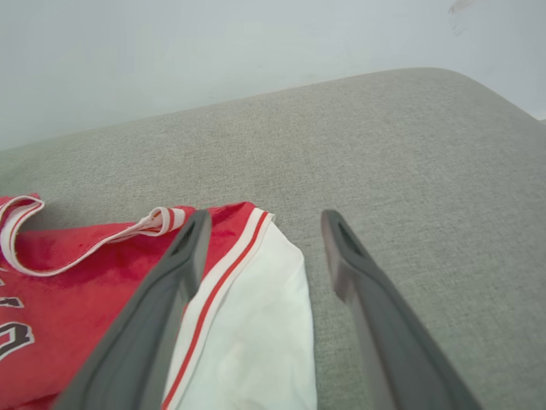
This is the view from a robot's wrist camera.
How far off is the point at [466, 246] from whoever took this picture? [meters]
About 0.19 meters.
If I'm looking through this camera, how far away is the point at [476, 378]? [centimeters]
The depth is 14 centimeters.
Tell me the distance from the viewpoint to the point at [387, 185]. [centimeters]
Looks like 22 centimeters.
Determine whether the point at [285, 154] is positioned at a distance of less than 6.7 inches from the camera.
No
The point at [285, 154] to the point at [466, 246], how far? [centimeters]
The distance is about 16 centimeters.
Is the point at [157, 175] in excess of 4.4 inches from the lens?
Yes
